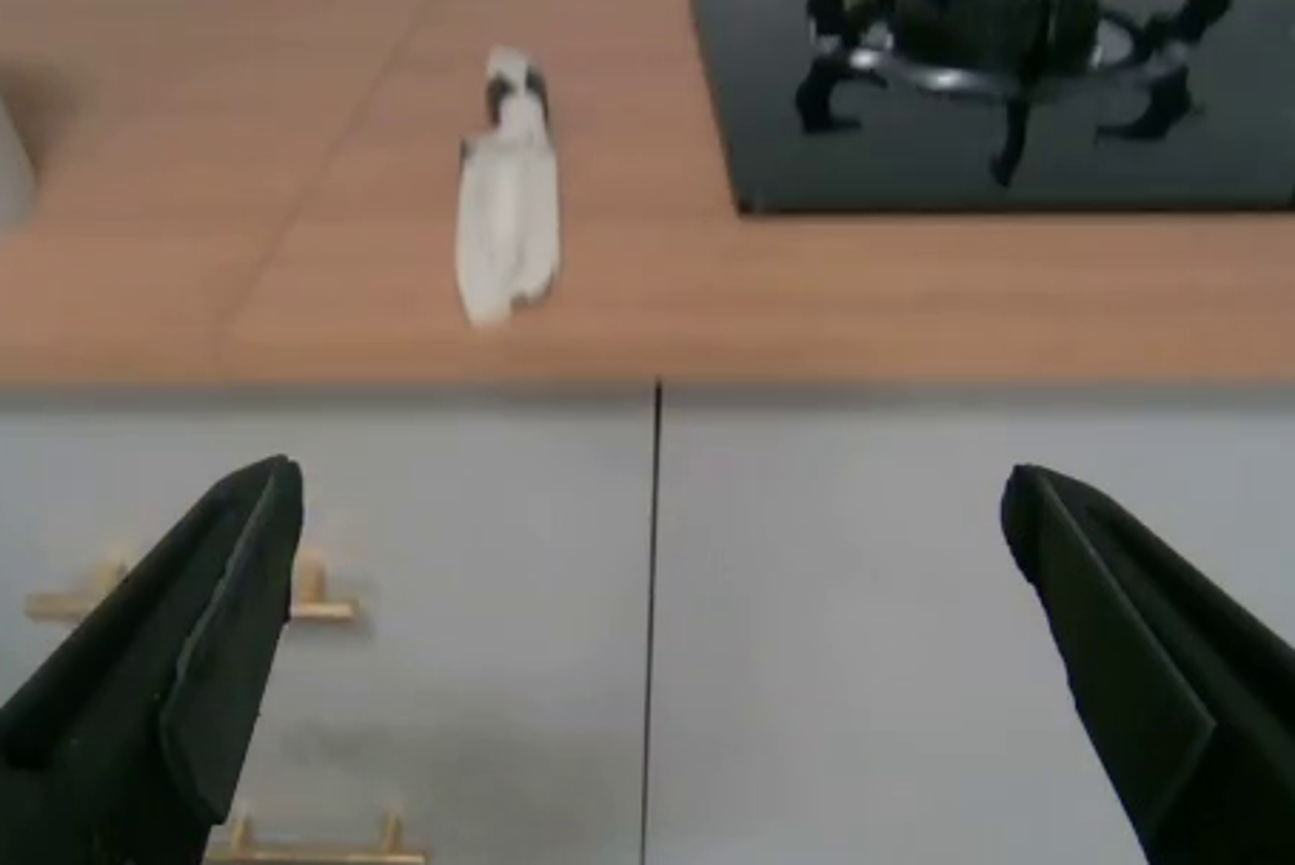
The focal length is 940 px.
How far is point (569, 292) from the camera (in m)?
0.348
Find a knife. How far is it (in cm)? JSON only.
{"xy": [506, 212], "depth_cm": 37.1}
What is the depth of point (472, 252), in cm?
35.3
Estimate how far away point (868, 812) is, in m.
0.594
